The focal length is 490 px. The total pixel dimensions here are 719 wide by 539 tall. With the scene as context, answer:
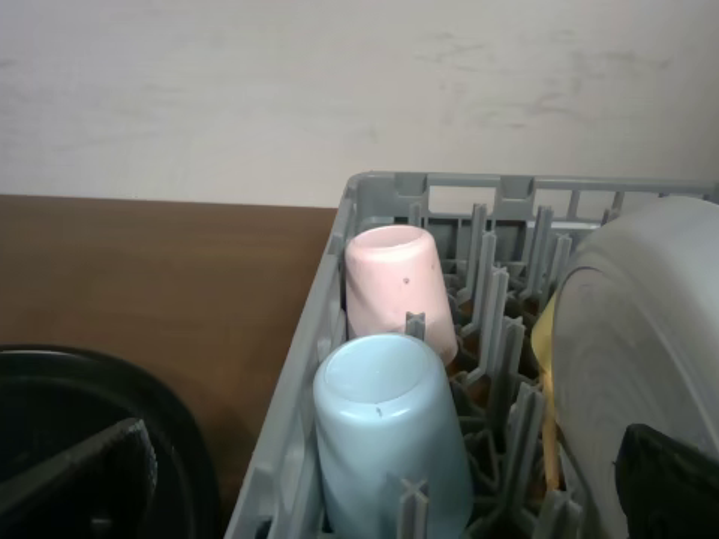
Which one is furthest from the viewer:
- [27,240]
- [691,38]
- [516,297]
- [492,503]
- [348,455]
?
[27,240]

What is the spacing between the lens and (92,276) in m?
0.497

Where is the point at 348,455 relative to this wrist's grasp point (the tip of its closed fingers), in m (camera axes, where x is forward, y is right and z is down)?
(0.099, -0.009, 0.040)

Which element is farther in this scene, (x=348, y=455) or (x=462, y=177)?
(x=462, y=177)

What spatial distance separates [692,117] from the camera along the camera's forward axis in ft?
1.696

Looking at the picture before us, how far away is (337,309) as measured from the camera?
0.974ft

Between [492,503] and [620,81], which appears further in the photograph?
[620,81]

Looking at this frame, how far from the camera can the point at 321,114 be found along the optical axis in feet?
1.896

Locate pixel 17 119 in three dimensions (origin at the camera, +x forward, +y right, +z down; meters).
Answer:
(0.636, -0.436, -0.193)

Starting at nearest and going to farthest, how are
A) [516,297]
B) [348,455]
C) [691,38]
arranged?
1. [348,455]
2. [516,297]
3. [691,38]

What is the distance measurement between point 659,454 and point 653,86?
55.7 cm

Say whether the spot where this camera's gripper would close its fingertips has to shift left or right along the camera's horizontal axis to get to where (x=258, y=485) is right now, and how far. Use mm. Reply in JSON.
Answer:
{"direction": "left", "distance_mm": 39}

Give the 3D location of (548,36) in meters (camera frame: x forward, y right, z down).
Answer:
(0.503, 0.201, -0.247)

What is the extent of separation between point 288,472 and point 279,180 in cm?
48.3

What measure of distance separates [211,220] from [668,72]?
0.545m

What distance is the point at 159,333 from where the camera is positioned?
41.3 cm

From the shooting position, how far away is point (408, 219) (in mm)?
454

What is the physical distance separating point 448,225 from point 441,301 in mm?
166

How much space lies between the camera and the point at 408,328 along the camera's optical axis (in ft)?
0.891

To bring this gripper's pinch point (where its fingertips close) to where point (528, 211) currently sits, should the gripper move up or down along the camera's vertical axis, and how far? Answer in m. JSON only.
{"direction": "up", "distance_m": 0.088}

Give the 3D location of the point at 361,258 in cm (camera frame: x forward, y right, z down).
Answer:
(29.6, 0.2, -0.7)

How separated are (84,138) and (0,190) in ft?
0.545

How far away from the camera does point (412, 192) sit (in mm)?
443

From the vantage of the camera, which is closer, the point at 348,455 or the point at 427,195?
the point at 348,455

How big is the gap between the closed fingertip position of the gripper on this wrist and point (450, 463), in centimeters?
12.8

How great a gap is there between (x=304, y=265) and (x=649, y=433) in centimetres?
43.9

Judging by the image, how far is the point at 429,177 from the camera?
44.1 centimetres
